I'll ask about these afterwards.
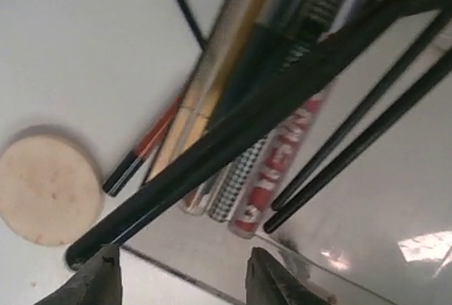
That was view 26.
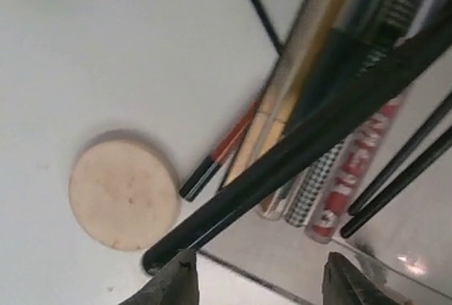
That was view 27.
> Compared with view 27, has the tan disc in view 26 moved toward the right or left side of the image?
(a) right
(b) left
b
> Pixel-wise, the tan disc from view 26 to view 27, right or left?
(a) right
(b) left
a
